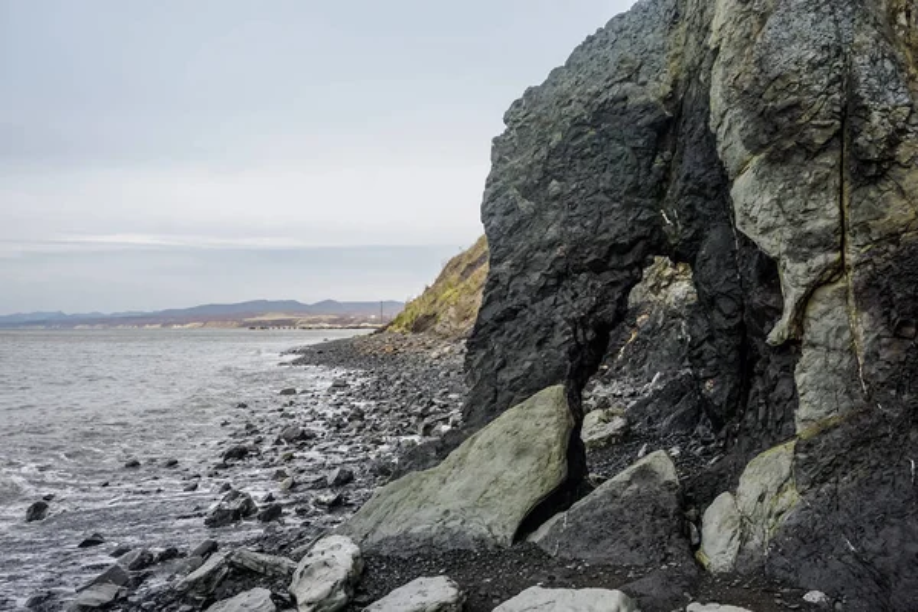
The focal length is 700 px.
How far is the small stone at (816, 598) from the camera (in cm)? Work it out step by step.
Endpoints: (802, 596), (829, 602)
True size ≈ 24.4 cm
Size in the image = √((829 − 802)² + (602 − 596)²) = 28 px
Distance from the camera = focal length × true size ÷ size in the image = 700 × 24.4 ÷ 28 = 610.0 cm
